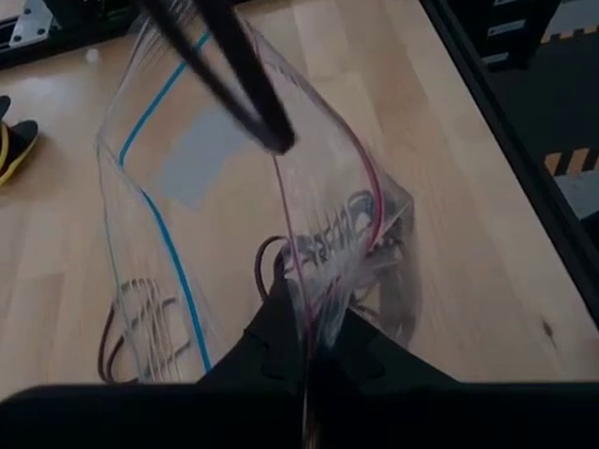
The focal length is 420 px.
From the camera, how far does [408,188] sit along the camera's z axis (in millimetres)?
294

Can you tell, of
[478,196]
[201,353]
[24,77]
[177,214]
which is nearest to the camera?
[201,353]

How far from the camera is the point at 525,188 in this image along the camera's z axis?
28.1 cm

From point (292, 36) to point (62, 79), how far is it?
0.25 metres

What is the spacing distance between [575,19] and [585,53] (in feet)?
0.50

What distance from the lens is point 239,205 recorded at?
306 mm

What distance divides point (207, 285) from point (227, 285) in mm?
14

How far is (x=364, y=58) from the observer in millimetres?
369

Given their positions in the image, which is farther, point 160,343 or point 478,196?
point 478,196

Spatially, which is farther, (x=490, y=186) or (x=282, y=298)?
(x=490, y=186)

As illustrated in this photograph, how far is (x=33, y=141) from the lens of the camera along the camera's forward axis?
0.37m

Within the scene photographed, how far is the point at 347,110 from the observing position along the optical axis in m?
0.34

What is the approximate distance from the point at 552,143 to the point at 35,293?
3.827 feet

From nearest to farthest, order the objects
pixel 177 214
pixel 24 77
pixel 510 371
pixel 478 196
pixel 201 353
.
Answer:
pixel 510 371 < pixel 201 353 < pixel 478 196 < pixel 177 214 < pixel 24 77

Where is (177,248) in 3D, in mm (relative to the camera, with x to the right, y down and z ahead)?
(-89, 18, 295)

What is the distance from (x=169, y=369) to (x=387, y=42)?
0.32 meters

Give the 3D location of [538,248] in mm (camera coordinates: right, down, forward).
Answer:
(143, 15, 260)

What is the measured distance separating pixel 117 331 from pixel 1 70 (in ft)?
1.27

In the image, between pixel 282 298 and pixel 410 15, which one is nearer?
pixel 282 298

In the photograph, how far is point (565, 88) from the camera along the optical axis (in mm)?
1165

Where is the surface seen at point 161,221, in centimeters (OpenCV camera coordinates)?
(-10.5, -0.2, 30.9)

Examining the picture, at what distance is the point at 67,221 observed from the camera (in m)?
0.33

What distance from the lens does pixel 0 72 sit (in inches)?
17.98
